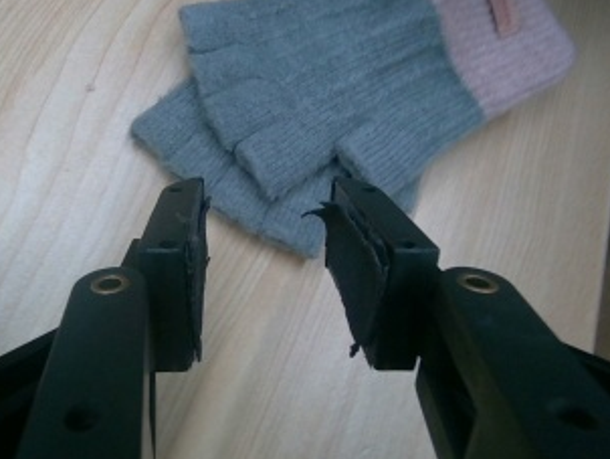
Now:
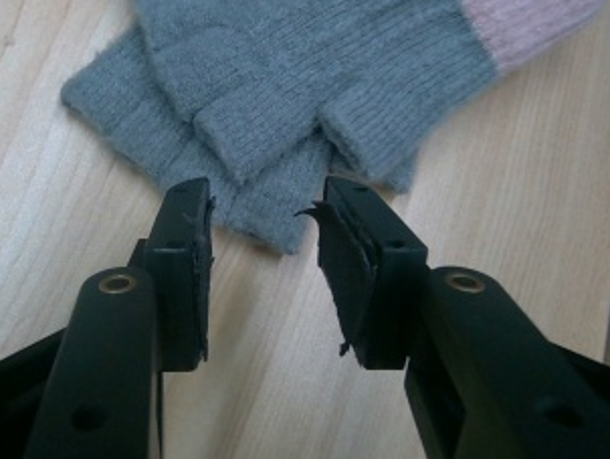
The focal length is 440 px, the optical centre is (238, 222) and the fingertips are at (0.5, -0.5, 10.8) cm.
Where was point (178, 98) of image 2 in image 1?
[223, 132]
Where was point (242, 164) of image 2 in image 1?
[274, 184]
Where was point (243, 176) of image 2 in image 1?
[274, 194]
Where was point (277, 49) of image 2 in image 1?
[303, 96]
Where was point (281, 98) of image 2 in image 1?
[306, 133]
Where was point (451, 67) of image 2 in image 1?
[445, 112]
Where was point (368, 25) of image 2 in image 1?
[376, 78]
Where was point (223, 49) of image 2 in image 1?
[259, 95]
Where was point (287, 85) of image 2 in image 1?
[311, 124]
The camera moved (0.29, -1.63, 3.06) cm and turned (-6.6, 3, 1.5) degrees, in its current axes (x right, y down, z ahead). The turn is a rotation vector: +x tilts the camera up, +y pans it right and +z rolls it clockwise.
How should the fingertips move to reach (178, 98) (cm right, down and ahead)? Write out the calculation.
Match in image 1: (223, 132)
Lens distortion: small
Without the rotation = (223, 132) rotated by (6.6, -3, -1.5) degrees = (196, 78)
Parallax in y = 78 - 98 = -20 px
Pixels from centre = 78 - 222 = -144 px
Depth = (focal length * move down - pixels from centre * move ahead) / parallax = (440 * (-1.63) - (-144) * 3.06) / (-20) = (-717.2 - (-440.64)) / (-20) = -276.56 / (-20) = 13.8 cm
Right of the camera = (x - centre x) * depth / focal length = (178 - 238) * 13.8 / 440 = -1.9 cm
Down from the camera = (y - centre y) * depth / focal length = (98 - 222) * 13.8 / 440 = -3.9 cm
Offset = (right, down, depth) - fingertips = (-1.9, -3.9, 13.8) - (0.5, -0.5, 10.8) = (-2.4, -3.4, 3.0) cm
Is that point where the fingertips would close? no
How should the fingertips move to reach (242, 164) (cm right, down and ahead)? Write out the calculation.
Match in image 1: (274, 184)
Lens distortion: small
Without the rotation = (274, 184) rotated by (6.6, -3, -1.5) degrees = (250, 132)
Parallax in y = 132 - 164 = -32 px
Pixels from centre = 132 - 222 = -90 px
Depth = (focal length * move down - pixels from centre * move ahead) / parallax = (440 * (-1.63) - (-90) * 3.06) / (-32) = (-717.2 - (-275.4)) / (-32) = -441.8 / (-32) = 13.8 cm
Right of the camera = (x - centre x) * depth / focal length = (242 - 238) * 13.8 / 440 = 0.1 cm
Down from the camera = (y - centre y) * depth / focal length = (164 - 222) * 13.8 / 440 = -1.8 cm
Offset = (right, down, depth) - fingertips = (0.1, -1.8, 13.8) - (0.5, -0.5, 10.8) = (-0.4, -1.3, 3.0) cm
Is that point where the fingertips would close? no
